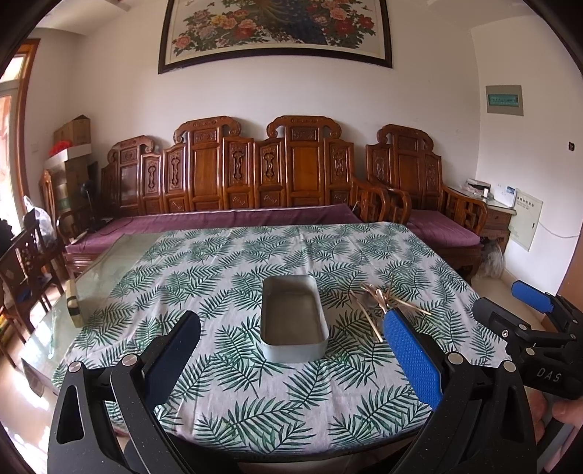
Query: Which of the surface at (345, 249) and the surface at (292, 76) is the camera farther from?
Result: surface at (292, 76)
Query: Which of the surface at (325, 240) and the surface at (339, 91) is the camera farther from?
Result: surface at (339, 91)
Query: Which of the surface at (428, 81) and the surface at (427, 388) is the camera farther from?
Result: surface at (428, 81)
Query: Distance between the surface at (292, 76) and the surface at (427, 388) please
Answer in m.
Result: 1.78
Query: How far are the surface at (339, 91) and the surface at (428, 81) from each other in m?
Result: 0.85
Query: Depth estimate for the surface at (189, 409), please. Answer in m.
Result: 0.26
